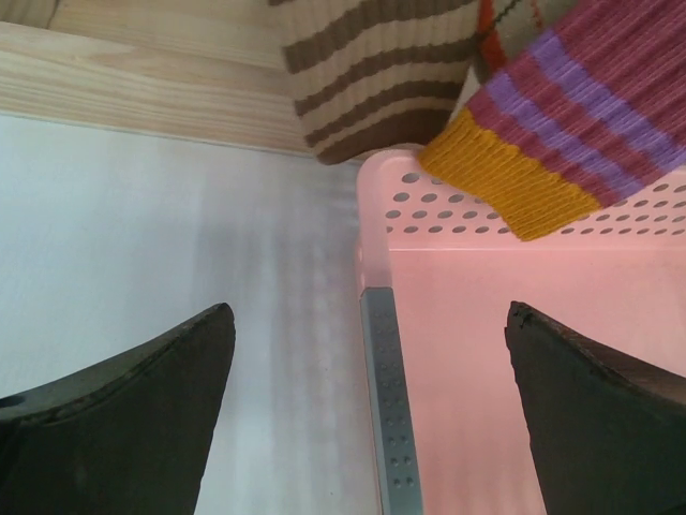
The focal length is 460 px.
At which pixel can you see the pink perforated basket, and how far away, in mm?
(372, 216), 195 mm

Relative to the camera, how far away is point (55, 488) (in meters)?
0.07

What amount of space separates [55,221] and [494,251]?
0.834 ft

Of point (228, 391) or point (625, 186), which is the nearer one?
point (625, 186)

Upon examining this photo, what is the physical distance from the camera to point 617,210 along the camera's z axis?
277 millimetres

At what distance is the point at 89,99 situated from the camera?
256 mm

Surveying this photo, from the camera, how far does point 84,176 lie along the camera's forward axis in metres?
0.27

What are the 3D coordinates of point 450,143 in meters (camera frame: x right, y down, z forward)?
(0.046, -0.048, 0.191)

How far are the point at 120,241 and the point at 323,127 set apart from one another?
0.13 m

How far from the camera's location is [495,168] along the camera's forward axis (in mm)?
193

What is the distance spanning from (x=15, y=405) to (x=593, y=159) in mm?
193

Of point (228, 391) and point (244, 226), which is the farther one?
point (244, 226)

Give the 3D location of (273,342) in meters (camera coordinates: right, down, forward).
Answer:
(-0.036, 0.045, 0.245)

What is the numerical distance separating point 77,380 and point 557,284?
0.28 metres

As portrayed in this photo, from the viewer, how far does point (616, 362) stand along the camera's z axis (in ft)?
0.30

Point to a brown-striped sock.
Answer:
(378, 76)

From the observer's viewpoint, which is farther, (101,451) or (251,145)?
(251,145)

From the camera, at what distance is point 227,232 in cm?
26.7

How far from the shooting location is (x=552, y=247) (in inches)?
11.88
